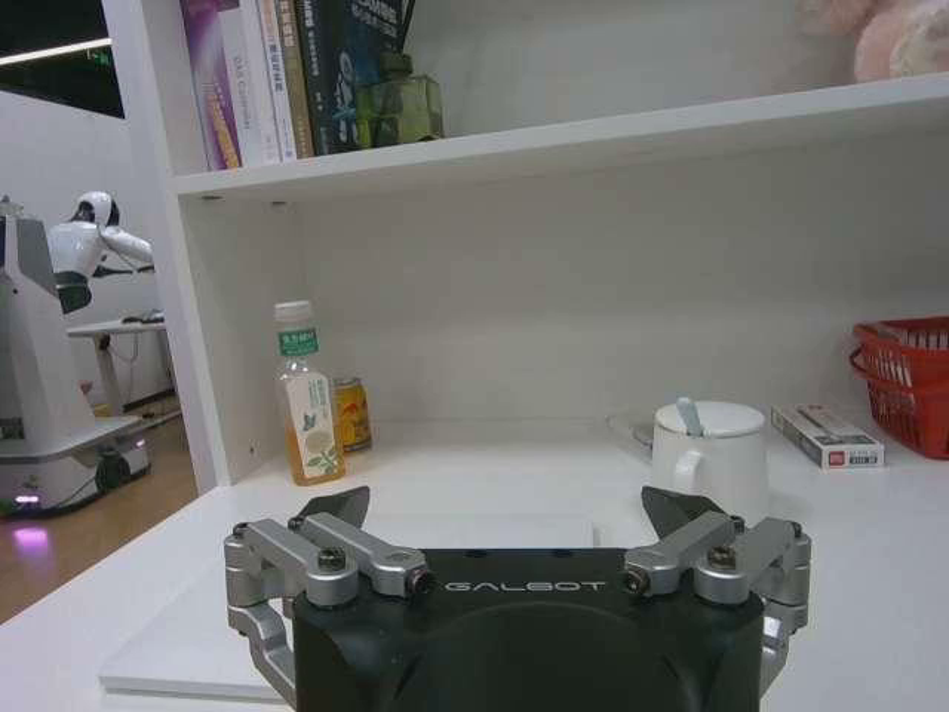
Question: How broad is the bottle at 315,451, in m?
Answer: About 0.056 metres.

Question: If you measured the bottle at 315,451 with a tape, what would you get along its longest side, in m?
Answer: About 0.200 metres.

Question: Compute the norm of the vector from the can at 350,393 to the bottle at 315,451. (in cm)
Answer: About 10.2 centimetres.

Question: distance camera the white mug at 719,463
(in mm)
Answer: About 440 millimetres.

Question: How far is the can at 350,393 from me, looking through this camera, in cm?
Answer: About 72.3 centimetres.

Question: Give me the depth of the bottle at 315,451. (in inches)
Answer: About 25.4 inches.

